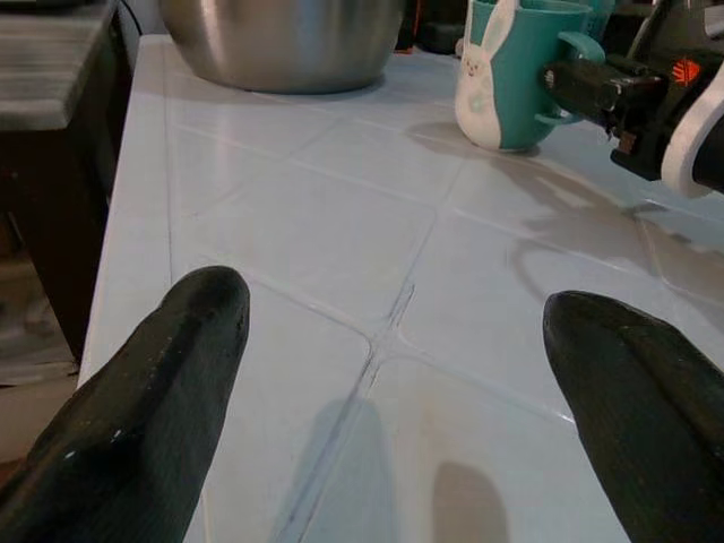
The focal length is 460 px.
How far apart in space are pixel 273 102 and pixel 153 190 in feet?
0.60

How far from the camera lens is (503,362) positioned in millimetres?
165

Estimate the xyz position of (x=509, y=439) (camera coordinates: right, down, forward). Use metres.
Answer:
(0.044, 0.052, 0.139)

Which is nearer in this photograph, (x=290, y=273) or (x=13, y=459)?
(x=290, y=273)

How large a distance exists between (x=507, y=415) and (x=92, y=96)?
18.55 inches

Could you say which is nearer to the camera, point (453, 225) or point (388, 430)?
point (388, 430)

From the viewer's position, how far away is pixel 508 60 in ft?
0.95

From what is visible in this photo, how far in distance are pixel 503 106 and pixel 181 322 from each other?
28.8 cm

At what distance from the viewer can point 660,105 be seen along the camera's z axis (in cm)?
21.8

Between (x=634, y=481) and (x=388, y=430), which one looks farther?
(x=388, y=430)

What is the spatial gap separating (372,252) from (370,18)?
27.8 centimetres

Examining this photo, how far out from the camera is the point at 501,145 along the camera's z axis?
1.067 feet

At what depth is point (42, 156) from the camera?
356 millimetres

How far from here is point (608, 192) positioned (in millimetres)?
301

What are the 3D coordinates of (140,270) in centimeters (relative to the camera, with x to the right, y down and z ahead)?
(-9.3, 0.0, 18.9)

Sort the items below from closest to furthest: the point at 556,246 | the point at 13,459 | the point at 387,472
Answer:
the point at 387,472
the point at 556,246
the point at 13,459

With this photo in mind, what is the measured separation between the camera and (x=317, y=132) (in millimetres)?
343

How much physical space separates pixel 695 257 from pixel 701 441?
22.8cm

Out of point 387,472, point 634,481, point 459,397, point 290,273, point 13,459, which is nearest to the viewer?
point 634,481

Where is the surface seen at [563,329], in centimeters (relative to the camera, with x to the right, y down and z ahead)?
(4.0, 1.2, 9.3)

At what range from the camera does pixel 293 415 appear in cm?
13.8

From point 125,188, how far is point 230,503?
0.19 m

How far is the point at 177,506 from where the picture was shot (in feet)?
0.22
